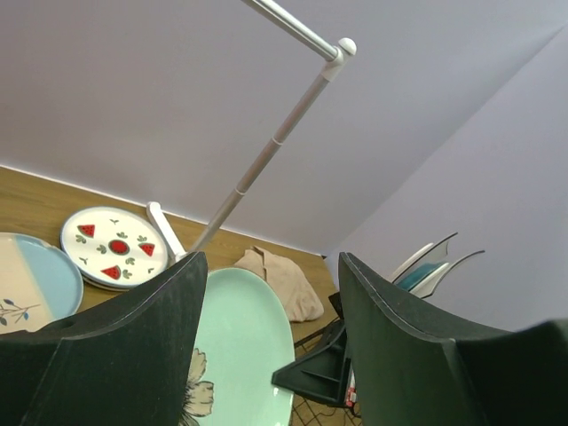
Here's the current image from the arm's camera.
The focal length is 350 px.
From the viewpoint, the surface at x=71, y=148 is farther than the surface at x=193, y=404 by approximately 0.418 meters.
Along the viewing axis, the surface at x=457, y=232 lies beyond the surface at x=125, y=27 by 0.349 meters.
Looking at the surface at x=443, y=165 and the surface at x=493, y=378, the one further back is the surface at x=443, y=165.
